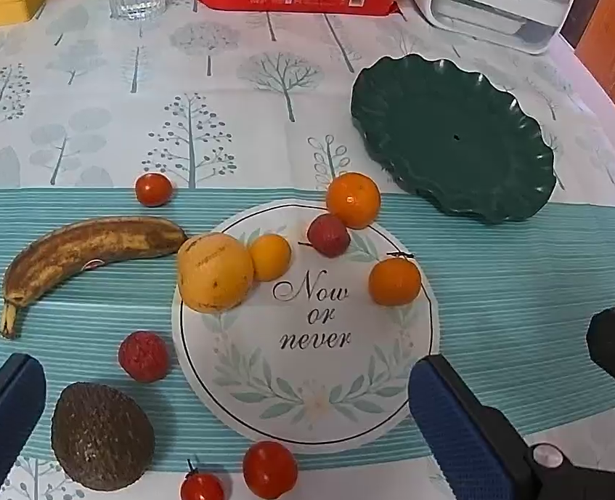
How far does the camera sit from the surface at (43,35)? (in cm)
~46.7cm
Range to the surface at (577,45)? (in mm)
~1992mm
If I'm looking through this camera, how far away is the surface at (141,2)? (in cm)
~49.8cm
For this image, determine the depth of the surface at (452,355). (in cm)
~33.4cm
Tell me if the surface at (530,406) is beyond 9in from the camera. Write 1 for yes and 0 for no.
1
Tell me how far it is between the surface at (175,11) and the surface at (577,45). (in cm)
~241.1cm
